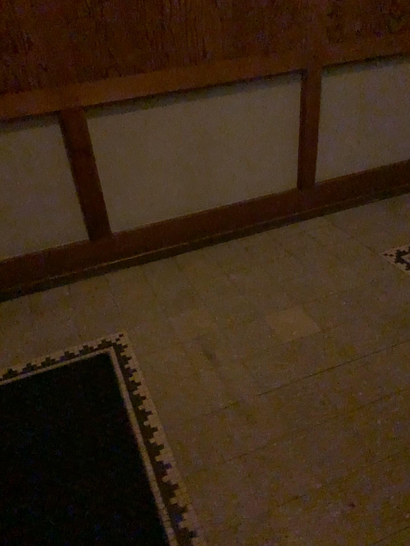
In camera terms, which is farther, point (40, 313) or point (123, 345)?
point (40, 313)

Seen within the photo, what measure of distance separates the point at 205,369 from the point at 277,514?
637 mm

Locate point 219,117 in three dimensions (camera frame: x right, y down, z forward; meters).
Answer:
(0.08, -0.78, 2.36)

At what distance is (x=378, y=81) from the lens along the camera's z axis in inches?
102

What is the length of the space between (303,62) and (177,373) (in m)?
1.69

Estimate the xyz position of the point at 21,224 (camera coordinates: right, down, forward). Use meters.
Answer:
(-0.91, -0.21, 2.25)

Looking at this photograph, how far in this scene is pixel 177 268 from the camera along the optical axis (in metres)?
2.49

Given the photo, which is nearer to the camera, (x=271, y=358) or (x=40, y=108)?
(x=271, y=358)

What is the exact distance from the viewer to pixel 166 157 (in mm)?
2373

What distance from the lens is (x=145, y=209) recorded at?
247 cm

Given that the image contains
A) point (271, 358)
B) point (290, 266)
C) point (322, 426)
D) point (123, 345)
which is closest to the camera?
point (322, 426)

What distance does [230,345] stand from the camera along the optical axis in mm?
1960

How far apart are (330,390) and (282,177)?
140 cm

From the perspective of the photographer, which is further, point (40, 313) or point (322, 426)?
point (40, 313)

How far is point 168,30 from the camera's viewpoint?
2.04 metres

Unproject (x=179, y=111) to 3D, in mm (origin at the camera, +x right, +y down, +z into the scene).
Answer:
(-123, -780, 2268)

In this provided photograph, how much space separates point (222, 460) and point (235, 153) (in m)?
1.62

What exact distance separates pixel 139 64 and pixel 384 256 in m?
1.57

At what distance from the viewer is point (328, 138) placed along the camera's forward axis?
2674 mm

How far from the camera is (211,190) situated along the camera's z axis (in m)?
2.56

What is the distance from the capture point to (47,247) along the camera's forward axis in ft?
7.73

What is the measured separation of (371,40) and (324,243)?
111 centimetres

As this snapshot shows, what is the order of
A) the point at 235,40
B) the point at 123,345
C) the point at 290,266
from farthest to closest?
the point at 290,266 → the point at 235,40 → the point at 123,345
